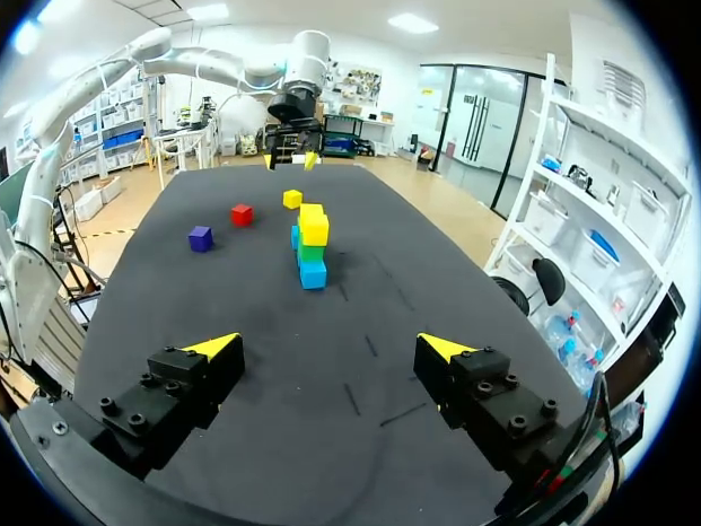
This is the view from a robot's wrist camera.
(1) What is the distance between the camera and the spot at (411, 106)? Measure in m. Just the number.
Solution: 4.1
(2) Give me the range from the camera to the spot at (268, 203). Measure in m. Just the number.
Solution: 0.5
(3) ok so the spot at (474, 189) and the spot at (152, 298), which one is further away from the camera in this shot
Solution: spot at (474, 189)
